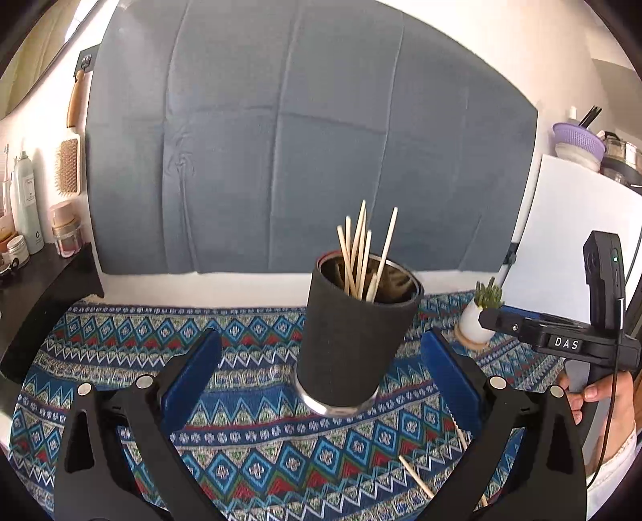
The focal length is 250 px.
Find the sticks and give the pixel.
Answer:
(361, 252)

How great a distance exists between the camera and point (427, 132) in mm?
432

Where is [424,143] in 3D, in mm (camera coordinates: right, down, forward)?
(219, -246, 442)

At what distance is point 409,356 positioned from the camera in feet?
1.152

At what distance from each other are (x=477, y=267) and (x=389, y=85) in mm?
593

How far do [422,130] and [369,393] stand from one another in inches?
18.91

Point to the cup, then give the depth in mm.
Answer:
[353,332], 196 mm

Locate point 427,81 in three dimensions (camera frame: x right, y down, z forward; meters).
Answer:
(0.223, -0.372, 0.376)

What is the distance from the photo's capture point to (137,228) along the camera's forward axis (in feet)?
1.223

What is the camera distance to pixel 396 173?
459 mm

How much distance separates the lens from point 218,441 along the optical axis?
19.0cm

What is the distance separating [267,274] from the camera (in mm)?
495

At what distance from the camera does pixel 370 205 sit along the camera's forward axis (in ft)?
1.567

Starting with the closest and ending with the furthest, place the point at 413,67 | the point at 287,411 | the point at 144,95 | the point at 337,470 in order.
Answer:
the point at 337,470, the point at 287,411, the point at 144,95, the point at 413,67

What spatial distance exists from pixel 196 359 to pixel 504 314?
225 mm

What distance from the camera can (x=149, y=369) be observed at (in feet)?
0.790

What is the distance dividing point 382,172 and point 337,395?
15.55 inches

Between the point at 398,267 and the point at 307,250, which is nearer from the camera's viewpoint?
the point at 398,267

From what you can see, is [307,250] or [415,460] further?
[307,250]
